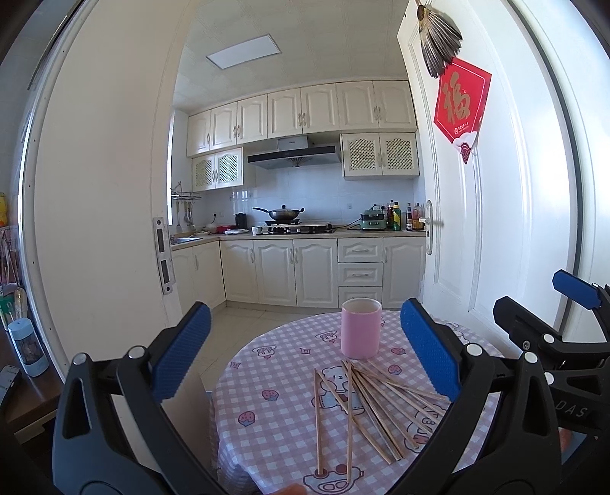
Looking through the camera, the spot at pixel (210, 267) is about 2155 millimeters away.
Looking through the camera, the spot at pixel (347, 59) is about 1648 millimeters away.
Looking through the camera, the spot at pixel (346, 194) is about 2526 millimeters away.
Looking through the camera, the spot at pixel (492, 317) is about 488 millimeters away.
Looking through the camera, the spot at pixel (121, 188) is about 268 millimeters away.
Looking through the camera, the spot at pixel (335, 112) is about 2072 millimeters away.
